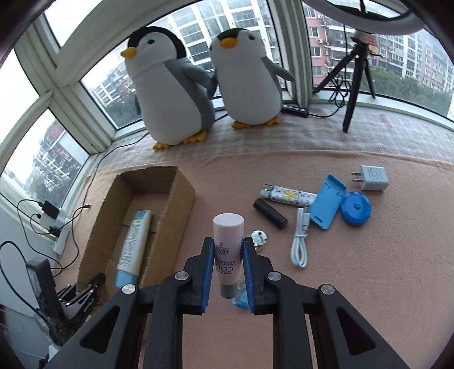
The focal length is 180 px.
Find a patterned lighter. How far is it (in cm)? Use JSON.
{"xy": [289, 196], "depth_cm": 23.5}
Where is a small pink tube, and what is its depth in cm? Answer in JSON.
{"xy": [228, 238], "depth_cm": 11.1}
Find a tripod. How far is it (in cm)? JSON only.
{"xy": [355, 79], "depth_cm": 20.4}
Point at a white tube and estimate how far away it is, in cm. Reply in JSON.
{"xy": [133, 241], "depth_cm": 24.3}
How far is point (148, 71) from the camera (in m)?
0.254
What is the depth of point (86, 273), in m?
0.221
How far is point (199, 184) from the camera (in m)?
0.307
